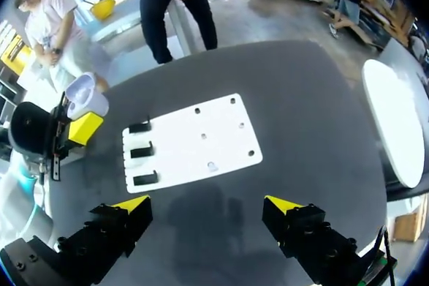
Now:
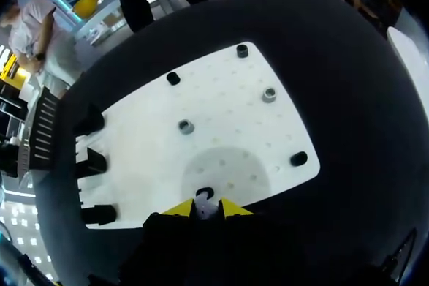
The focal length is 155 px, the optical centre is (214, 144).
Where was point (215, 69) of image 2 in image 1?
[218, 109]
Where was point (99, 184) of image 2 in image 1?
[145, 163]
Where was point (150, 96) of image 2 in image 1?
[183, 118]
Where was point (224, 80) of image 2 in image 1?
[222, 116]
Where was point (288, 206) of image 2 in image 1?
[246, 173]
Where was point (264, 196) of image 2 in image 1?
[234, 169]
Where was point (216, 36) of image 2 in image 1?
[220, 86]
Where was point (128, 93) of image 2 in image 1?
[167, 112]
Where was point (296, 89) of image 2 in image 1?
[256, 122]
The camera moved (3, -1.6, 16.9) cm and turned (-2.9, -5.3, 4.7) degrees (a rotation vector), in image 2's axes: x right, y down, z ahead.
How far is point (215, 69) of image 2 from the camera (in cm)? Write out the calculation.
In image 1: (218, 109)
Lens distortion: too large to triangulate
Depth by eye ≈ 14.5 cm
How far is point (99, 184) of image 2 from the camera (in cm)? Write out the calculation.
In image 1: (145, 163)
Lens distortion: too large to triangulate
Depth by eye ≈ 15.1 cm
